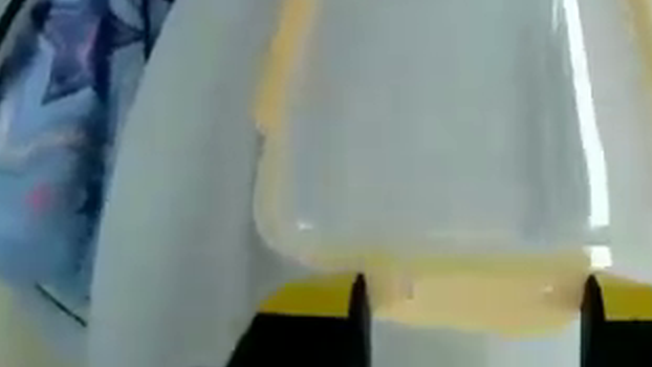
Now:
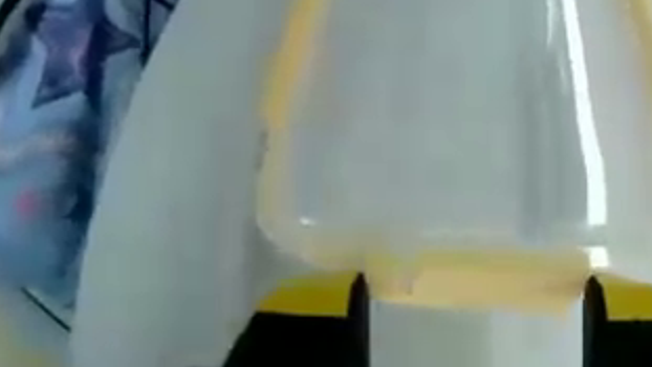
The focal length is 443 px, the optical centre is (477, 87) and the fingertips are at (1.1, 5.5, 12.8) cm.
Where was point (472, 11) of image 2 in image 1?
[461, 0]
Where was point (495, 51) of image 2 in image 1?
[483, 41]
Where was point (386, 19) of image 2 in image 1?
[376, 9]
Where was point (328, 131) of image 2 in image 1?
[320, 126]
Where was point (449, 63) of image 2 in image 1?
[437, 54]
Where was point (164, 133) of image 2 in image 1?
[167, 130]
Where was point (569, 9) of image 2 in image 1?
out of view
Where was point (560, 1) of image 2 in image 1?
out of view
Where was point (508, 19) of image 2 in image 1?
[502, 5]
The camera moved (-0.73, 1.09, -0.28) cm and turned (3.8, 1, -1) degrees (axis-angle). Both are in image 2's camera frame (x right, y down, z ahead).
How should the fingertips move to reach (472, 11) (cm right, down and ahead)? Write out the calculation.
Match in image 1: (461, 0)
Lens distortion: small
Without the rotation = (461, 0) rotated by (-3.8, -1, 1) degrees = (455, 30)
Shift in y = 30 - 11 = 19 px
Pixels from centre = 30 - 87 = -57 px
Depth = (focal length · move down - pixels from centre · move ahead) / shift = (443 · 1.09 - (-57) · (-0.28)) / 19 = (482.87 - 15.96) / 19 = 466.91 / 19 = 24.6 cm
Right of the camera = (x - centre x) · depth / focal length = (472 - 477) · 24.6 / 443 = -0.3 cm
Down from the camera = (y - centre y) · depth / focal length = (11 - 87) · 24.6 / 443 = -4.2 cm
From the fingertips = (right, down, depth) - fingertips = (-0.3, -4.2, 24.6) - (1.1, 5.5, 12.8) = (-1.4, -9.7, 11.8) cm
If I closed now, would that point be between the fingertips? no
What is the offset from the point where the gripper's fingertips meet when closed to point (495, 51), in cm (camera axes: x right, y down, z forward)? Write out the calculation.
Match in image 1: (483, 41)
Lens distortion: small
Without the rotation = (483, 41) rotated by (-3.8, -1, 1) degrees = (476, 71)
Shift in y = 71 - 51 = 20 px
Pixels from centre = 71 - 87 = -16 px
Depth = (focal length · move down - pixels from centre · move ahead) / shift = (443 · 1.09 - (-16) · (-0.28)) / 20 = (482.87 - 4.48) / 20 = 478.39 / 20 = 23.9 cm
Right of the camera = (x - centre x) · depth / focal length = (495 - 477) · 23.9 / 443 = 1.0 cm
Down from the camera = (y - centre y) · depth / focal length = (51 - 87) · 23.9 / 443 = -1.9 cm
From the fingertips = (right, down, depth) - fingertips = (1.0, -1.9, 23.9) - (1.1, 5.5, 12.8) = (-0.1, -7.4, 11.1) cm
If I closed now, would that point be between the fingertips? no
